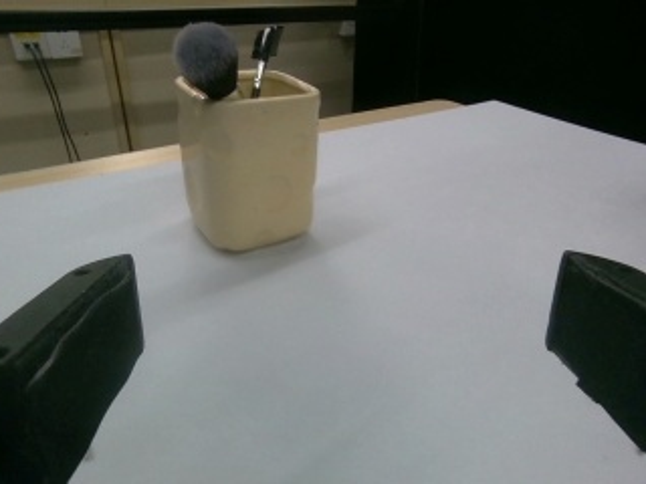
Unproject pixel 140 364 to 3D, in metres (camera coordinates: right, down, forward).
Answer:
(-0.095, 0.063, 0.222)

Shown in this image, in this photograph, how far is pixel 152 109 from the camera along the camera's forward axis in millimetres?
1477

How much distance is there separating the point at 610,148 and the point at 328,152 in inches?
13.89

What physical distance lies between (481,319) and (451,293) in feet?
0.088

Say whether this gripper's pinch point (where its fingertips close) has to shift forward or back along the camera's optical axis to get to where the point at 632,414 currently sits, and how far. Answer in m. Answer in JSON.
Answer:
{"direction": "back", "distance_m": 0.039}

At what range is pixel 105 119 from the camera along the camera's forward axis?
1.377 m

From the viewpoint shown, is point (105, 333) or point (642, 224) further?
point (642, 224)

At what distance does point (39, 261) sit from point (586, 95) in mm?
1163

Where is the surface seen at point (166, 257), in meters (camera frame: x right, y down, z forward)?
(-0.110, 0.011, 0.303)

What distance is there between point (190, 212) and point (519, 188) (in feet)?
1.029

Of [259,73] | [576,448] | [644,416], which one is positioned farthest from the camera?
[259,73]

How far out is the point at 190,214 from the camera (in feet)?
1.158

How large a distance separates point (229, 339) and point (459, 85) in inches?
53.81

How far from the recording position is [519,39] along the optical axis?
3.831ft

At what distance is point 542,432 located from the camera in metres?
0.207

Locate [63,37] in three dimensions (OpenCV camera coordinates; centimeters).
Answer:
(-73.2, -57.8, 119.1)

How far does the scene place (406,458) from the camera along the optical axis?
0.191 meters

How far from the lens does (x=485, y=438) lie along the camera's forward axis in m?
0.202

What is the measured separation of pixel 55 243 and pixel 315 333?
0.676 ft

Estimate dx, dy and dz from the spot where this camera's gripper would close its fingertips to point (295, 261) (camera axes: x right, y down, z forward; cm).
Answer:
(-2.4, 0.6, 19.5)

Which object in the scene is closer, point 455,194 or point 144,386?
point 144,386

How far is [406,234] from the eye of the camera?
34.8cm

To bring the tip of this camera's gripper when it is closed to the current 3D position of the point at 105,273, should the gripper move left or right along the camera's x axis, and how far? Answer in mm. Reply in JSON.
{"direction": "left", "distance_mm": 44}

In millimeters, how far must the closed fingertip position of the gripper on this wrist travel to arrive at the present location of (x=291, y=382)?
125

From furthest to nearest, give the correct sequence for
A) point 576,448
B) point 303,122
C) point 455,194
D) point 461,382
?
1. point 455,194
2. point 303,122
3. point 461,382
4. point 576,448

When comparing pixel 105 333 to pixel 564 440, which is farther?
pixel 564 440

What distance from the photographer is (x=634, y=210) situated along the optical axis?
411 millimetres
